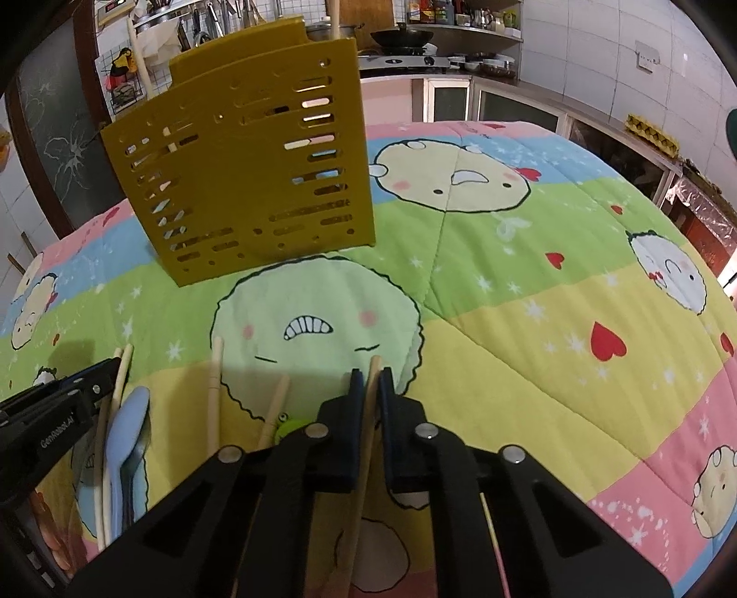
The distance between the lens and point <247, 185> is 14.0 cm.
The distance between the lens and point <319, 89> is 11.0 cm.
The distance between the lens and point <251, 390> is 12.4 cm.
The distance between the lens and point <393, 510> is 8.9 cm.
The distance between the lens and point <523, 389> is 11.4 cm.
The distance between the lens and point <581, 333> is 12.3 cm.
